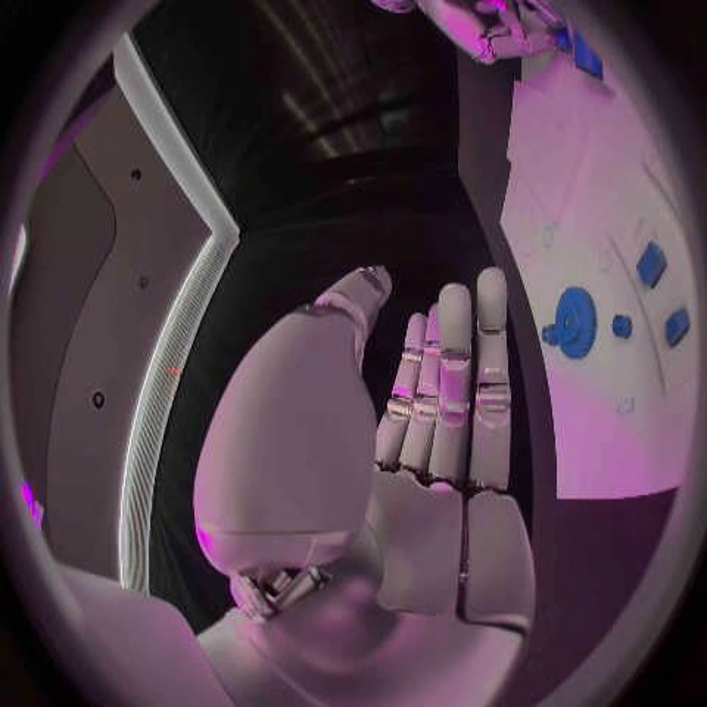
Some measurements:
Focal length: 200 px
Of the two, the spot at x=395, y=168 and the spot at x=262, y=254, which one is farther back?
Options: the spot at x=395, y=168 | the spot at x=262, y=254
the spot at x=262, y=254
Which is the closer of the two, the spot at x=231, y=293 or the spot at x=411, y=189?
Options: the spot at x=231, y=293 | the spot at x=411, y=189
the spot at x=411, y=189
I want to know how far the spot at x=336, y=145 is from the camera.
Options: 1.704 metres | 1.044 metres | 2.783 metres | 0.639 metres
1.044 metres
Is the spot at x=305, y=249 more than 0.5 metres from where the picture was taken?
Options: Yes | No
Yes
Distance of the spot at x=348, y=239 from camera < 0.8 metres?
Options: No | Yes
No
